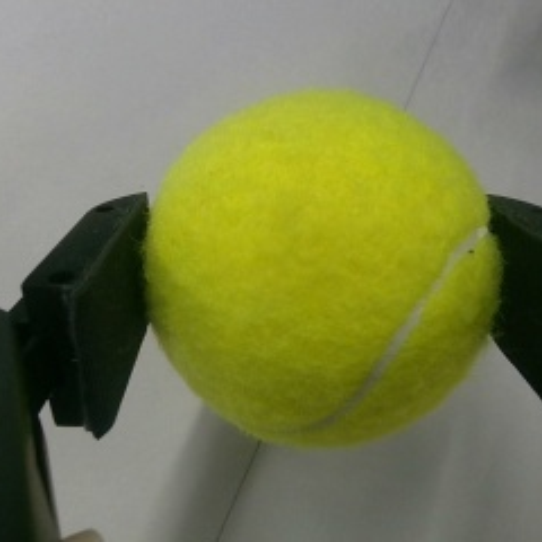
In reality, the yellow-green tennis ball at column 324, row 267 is 2.6 in wide.
